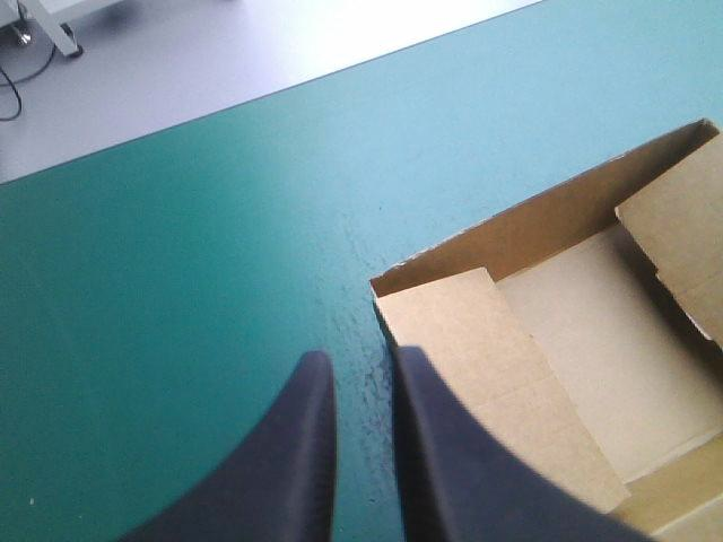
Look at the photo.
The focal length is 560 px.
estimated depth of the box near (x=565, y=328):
18.2 inches
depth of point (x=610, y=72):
22.4 inches
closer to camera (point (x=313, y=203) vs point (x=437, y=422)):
Point (x=437, y=422)
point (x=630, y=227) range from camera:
17.4 inches
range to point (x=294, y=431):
3.3 inches
